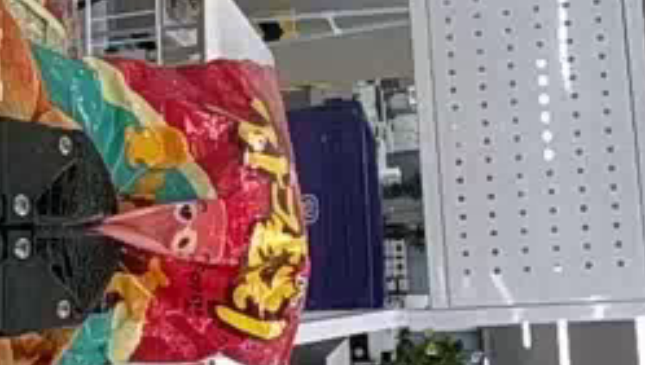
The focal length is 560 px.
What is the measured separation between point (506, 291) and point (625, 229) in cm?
11.0

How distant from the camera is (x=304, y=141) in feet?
4.66

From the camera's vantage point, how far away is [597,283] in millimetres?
467

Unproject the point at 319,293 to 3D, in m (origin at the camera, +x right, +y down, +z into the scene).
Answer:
(-0.007, 0.270, 1.347)

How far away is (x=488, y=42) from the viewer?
0.50 meters

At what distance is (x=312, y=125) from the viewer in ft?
4.66

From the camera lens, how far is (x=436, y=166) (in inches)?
19.59

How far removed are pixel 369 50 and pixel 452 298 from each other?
85.70 inches

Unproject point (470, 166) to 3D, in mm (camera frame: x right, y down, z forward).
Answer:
(128, -13, 493)

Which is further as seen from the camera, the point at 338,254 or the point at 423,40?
the point at 338,254

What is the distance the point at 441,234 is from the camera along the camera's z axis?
0.49m

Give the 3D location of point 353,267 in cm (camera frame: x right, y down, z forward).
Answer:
(7.3, 20.5, 133.6)

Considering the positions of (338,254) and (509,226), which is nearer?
(509,226)

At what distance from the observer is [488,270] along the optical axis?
1.574ft

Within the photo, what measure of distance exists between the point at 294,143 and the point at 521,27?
958 mm

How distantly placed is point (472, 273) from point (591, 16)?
0.796 ft

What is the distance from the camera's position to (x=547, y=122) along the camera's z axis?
48.8 cm

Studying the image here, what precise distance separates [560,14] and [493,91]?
8.8cm

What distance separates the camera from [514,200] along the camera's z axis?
0.48 meters

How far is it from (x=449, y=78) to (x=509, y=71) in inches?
1.99
